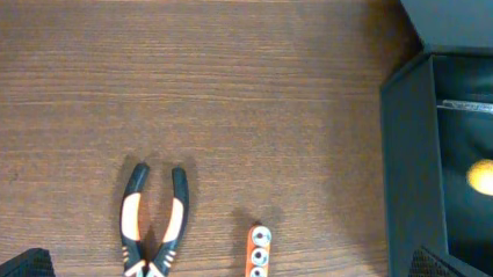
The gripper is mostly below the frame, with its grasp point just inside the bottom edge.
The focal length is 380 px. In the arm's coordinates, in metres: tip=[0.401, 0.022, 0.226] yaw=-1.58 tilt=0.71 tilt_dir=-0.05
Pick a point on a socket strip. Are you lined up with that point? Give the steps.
Socket strip: pixel (260, 235)
Spot straight below the gripper: (225, 240)
Error right in the image ≈ 0.029 m
Error up in the image ≈ 0.004 m
Image right, in the arm's axes = (cos(yaw), sin(yaw)) = (cos(-1.58), sin(-1.58)) = (-0.009, -1.000)
Image up, in the arm's axes = (-sin(yaw), cos(yaw)) = (1.000, -0.009)
Move = error right · image right + error up · image up = 0.029 · (-0.009, -1.000) + 0.004 · (1.000, -0.009) = (0.004, -0.029) m
New position = tip + move = (0.401, 0.022) + (0.004, -0.029) = (0.405, -0.007) m
Length of the move = √(0.004² + (-0.029)²) = 0.029 m
Lined up (within 0.02 m)? 0.029 ≥ 0.02, so no
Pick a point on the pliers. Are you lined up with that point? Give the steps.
Pliers: pixel (152, 270)
Spot straight below the gripper: (225, 240)
Error right in the image ≈ -0.058 m
Error up in the image ≈ -0.023 m
Image right, in the arm's axes = (cos(yaw), sin(yaw)) = (cos(-1.58), sin(-1.58)) = (-0.009, -1.000)
Image up, in the arm's axes = (-sin(yaw), cos(yaw)) = (1.000, -0.009)
Move = error right · image right + error up · image up = -0.058 · (-0.009, -1.000) + (-0.023) · (1.000, -0.009) = (-0.022, 0.058) m
New position = tip + move = (0.401, 0.022) + (-0.022, 0.058) = (0.379, 0.080) m
Length of the move = √((-0.022)² + 0.058²) = 0.062 m
Lined up (within 0.02 m)? 0.062 ≥ 0.02, so no
